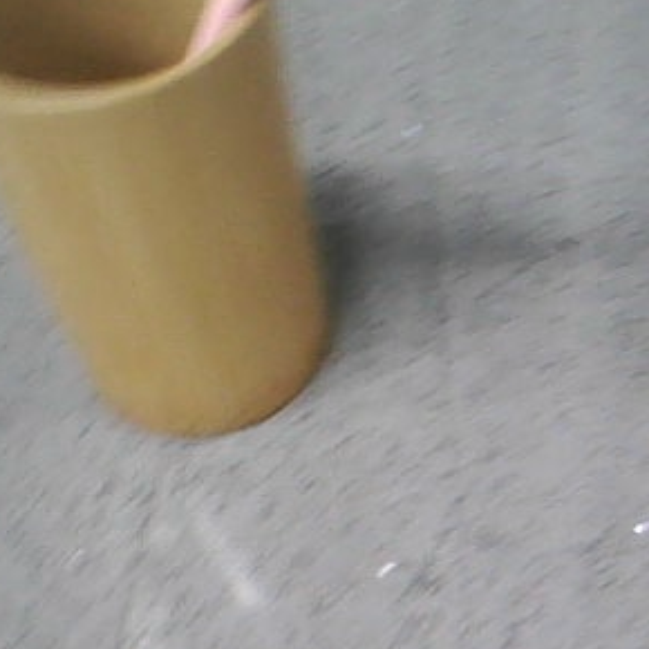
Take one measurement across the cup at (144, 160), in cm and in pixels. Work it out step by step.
Physical size ≈ 7.5 cm
Edge pixels: (15, 228), (283, 88)
Size in the image = sqrt((283 - 15)^2 + (228 - 88)^2) = 302 px
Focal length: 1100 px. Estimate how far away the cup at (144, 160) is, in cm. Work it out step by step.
Distance from the camera = focal length * physical size / size in the image = 1100 * 7.5 / 302 = 27.3 cm
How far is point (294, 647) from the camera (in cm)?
30.8
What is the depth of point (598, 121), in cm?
41.8
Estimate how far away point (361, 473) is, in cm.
33.8
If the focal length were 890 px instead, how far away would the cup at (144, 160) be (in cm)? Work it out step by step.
Distance from the camera = focal length * physical size / size in the image = 890 * 7.5 / 302 = 22.1 cm
